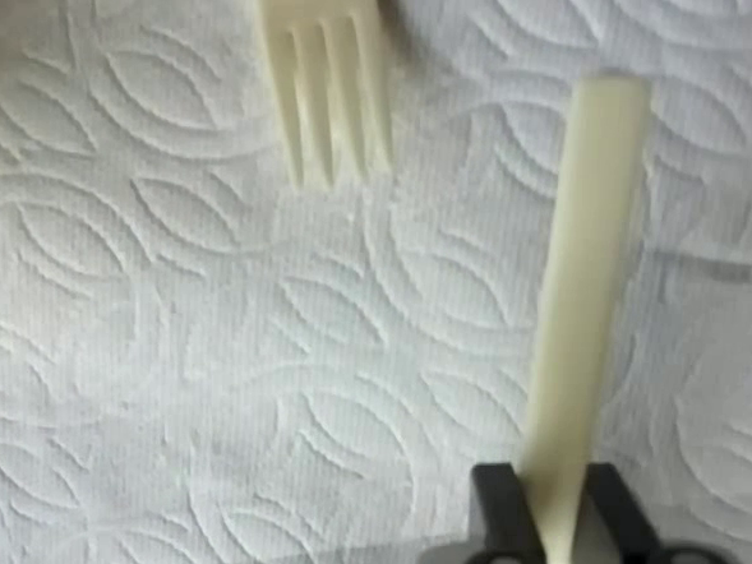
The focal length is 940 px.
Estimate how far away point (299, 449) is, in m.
0.214
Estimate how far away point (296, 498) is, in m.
0.217
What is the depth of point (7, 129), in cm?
20.2
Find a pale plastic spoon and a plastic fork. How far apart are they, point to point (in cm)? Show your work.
Pale plastic spoon: at (585, 272), depth ≈ 14.6 cm
Plastic fork: at (330, 81), depth ≈ 18.9 cm
Difference across the image ≈ 6.2 cm
Depth difference = 18.9 - 14.6 = 4.3 cm
Straight-line distance = √(difference across the image² + depth difference²) = √(6.2² + 4.3²) = 7.5 cm
